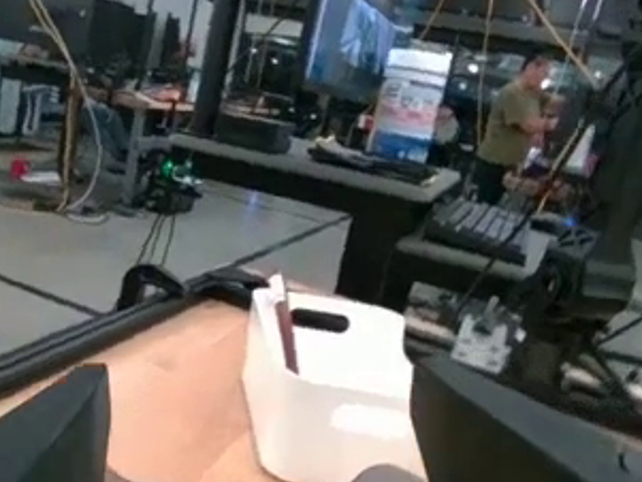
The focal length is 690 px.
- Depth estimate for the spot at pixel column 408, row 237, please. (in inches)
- 45.2 inches
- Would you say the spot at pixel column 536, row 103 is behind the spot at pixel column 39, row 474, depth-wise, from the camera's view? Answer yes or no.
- Yes
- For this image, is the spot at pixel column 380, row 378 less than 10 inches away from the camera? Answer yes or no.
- No
